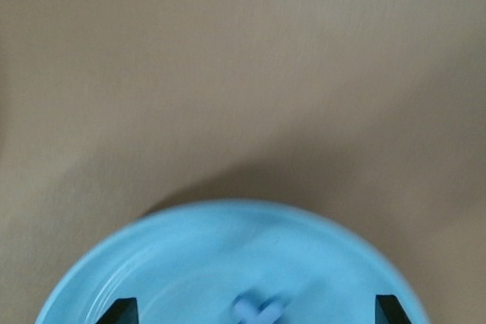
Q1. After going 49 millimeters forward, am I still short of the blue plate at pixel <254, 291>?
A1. no

